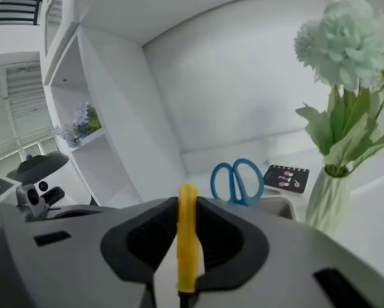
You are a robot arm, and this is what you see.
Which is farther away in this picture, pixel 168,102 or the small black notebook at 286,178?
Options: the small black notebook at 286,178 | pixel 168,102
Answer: pixel 168,102
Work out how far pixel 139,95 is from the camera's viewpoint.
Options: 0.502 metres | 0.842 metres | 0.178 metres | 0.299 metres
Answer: 0.299 metres
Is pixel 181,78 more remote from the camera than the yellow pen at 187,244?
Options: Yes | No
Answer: Yes
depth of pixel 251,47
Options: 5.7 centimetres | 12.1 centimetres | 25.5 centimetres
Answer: 25.5 centimetres
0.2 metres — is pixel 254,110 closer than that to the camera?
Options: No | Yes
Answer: No
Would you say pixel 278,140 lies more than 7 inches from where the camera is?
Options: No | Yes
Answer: Yes
